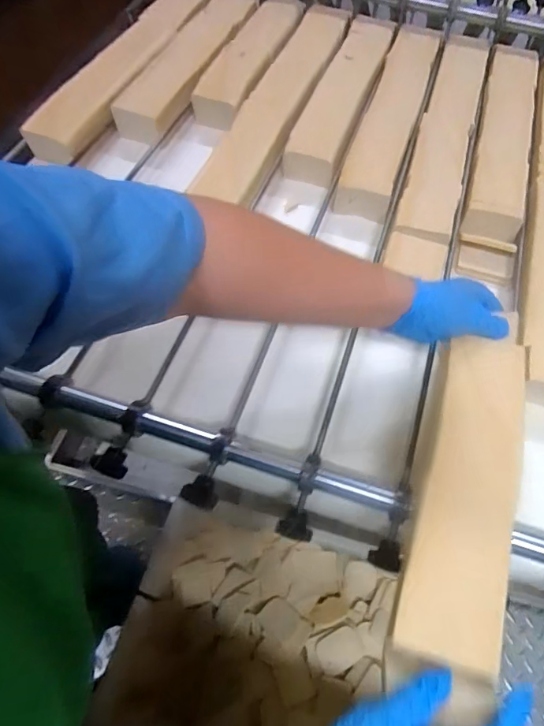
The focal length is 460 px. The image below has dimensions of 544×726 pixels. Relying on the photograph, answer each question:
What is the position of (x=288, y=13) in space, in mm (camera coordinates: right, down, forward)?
(37, -653, 822)

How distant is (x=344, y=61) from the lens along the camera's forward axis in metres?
0.751

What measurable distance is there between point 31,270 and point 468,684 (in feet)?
1.246

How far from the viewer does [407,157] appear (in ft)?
2.159

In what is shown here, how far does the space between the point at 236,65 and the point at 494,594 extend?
838 millimetres

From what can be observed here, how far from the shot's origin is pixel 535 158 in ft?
2.081

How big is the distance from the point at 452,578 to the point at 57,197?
38.0cm

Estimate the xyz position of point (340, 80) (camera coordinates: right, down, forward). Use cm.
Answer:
(11.8, -47.1, 72.9)

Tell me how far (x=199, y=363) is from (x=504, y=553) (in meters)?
0.387

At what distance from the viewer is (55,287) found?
0.252 metres

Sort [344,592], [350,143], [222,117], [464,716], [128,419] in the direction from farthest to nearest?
[344,592] > [222,117] > [350,143] > [128,419] > [464,716]

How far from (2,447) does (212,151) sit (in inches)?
24.37

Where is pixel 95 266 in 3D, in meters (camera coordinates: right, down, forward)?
(-0.095, -0.054, 0.264)

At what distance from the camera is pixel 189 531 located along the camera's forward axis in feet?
3.405

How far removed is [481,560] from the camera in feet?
1.196

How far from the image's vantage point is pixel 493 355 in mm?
442

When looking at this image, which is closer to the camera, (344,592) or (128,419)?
(128,419)

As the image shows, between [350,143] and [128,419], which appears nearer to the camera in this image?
[128,419]

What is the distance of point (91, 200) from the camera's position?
0.266 meters

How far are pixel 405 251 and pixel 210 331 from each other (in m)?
0.276

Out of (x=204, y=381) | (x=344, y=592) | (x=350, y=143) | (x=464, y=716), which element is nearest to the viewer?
(x=464, y=716)

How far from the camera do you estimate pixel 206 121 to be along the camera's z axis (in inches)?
30.02

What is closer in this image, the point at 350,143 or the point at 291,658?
the point at 350,143
